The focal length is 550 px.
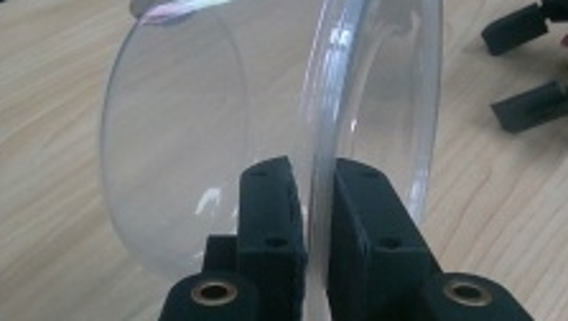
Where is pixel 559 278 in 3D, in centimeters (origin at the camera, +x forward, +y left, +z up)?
(29.2, -14.3, -6.2)

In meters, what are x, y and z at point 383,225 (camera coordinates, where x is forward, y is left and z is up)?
(0.084, -0.015, -0.010)

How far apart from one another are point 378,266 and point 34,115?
0.307 m

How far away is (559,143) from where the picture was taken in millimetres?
362

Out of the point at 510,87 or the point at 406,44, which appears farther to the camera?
the point at 510,87

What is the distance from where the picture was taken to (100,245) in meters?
0.276

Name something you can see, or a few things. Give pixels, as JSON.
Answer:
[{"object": "clear plastic tub", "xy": [266, 113]}]

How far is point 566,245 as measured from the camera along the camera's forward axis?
30.7 cm

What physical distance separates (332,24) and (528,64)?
0.359 m

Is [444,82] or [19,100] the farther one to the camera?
[444,82]

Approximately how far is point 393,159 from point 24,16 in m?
0.318

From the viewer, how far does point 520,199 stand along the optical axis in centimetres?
32.6

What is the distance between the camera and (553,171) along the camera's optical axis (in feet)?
1.128

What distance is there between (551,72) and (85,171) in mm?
330

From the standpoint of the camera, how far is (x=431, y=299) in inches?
2.80

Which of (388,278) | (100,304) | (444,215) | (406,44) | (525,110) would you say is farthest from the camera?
(525,110)

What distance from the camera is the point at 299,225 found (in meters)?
0.086

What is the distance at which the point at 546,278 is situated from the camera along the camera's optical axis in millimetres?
291
